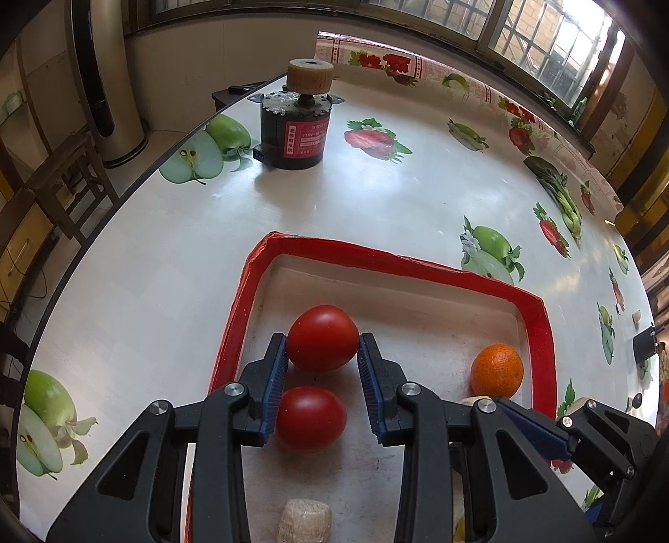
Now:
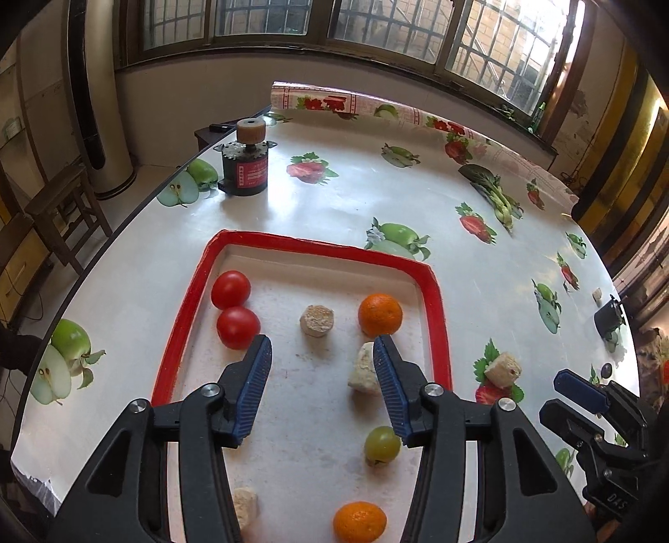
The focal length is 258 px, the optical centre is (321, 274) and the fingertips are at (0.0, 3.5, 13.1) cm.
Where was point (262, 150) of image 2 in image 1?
[324, 106]
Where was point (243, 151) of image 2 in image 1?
[295, 105]
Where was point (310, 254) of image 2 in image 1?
[400, 276]
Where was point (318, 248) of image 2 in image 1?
[412, 267]
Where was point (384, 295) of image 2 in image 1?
[508, 349]
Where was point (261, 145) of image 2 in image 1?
[320, 99]
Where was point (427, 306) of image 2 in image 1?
[534, 350]
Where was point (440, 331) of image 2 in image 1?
[549, 383]
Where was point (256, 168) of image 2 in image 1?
[313, 131]
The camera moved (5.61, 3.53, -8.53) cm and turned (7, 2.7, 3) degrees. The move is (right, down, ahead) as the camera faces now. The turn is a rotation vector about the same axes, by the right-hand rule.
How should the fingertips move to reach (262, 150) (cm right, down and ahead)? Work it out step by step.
In image 1: (324, 106)
Lens distortion: too large to triangulate
Depth by eye ≈ 27.6 cm
Right of the camera ≈ -6.9 cm
Down from the camera ≈ -14.7 cm
From the fingertips = (right, down, depth) - fingertips = (-6.9, -14.7, 27.6) - (0.0, 3.5, 13.1) = (-6.9, -18.2, 14.5) cm
Is that point where the fingertips would close? no
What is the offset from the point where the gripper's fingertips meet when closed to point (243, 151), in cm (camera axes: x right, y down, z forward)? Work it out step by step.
In image 1: (295, 105)
Lens distortion: too large to triangulate
Depth by eye ≈ 26.9 cm
Right of the camera ≈ -9.1 cm
Down from the camera ≈ -14.4 cm
From the fingertips = (right, down, depth) - fingertips = (-9.1, -14.4, 26.9) - (0.0, 3.5, 13.1) = (-9.1, -17.9, 13.8) cm
Is that point where the fingertips would close? no
